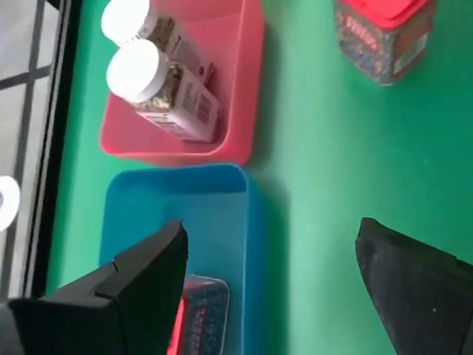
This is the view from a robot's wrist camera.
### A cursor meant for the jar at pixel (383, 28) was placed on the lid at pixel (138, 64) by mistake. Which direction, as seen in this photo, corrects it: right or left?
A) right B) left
A

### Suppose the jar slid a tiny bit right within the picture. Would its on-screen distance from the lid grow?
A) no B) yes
B

